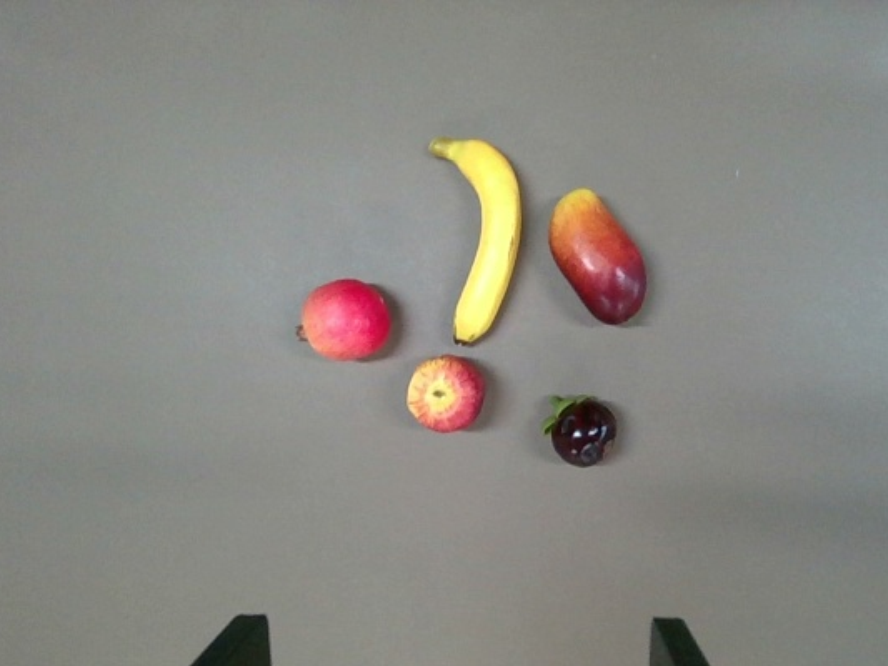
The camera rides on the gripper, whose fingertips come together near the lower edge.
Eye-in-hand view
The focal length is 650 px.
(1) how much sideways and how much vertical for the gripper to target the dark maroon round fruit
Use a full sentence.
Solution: The in-plane displacement between the gripper axis and the dark maroon round fruit amounts to 82 mm to the right and 10 mm up.
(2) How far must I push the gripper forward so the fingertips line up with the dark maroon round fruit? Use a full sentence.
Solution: For the fingertips to be even with the dark maroon round fruit, the arm must advance 406 mm.
